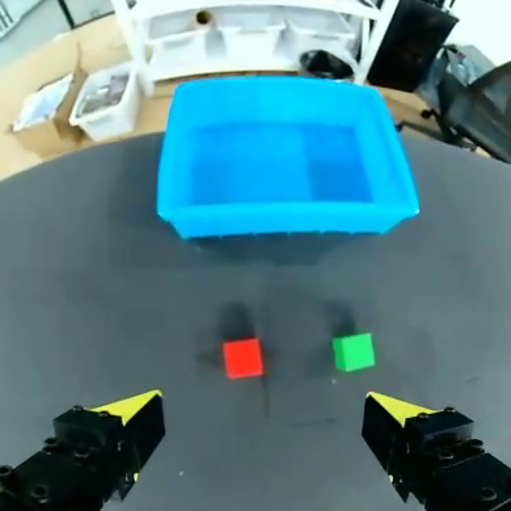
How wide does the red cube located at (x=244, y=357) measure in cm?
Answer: around 3.2 cm
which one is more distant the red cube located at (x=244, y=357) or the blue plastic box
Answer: the blue plastic box
